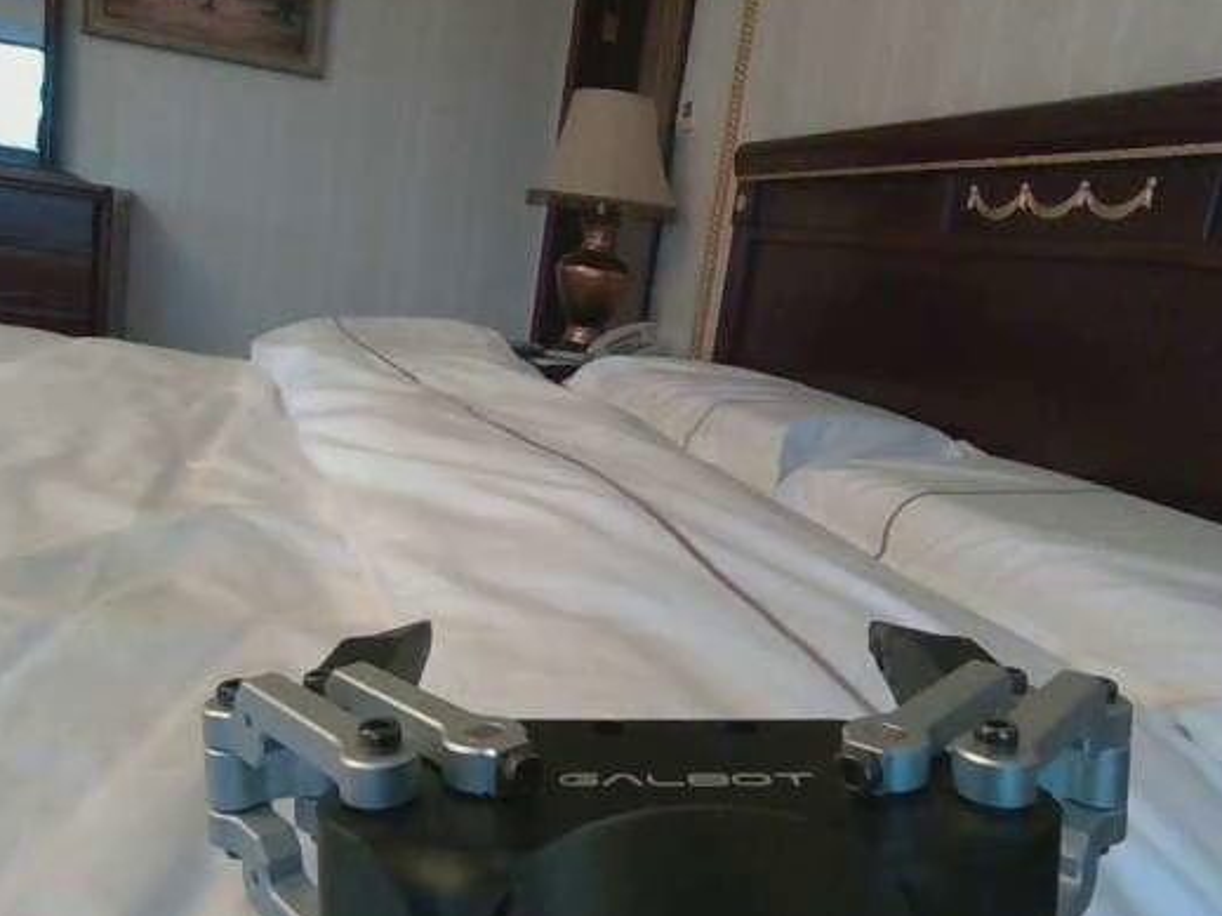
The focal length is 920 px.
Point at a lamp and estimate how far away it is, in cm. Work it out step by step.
Pixel: (606, 173)
Endpoints: (558, 293), (646, 98)
Apparent size = √((646 - 558)² + (293 - 98)²) = 214 px
Real size ≈ 58.9 cm
Distance = focal length × real size / apparent size = 920 × 58.9 / 214 = 253.2 cm
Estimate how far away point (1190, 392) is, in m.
1.16
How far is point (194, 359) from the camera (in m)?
1.59
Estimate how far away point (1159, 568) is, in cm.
77.0
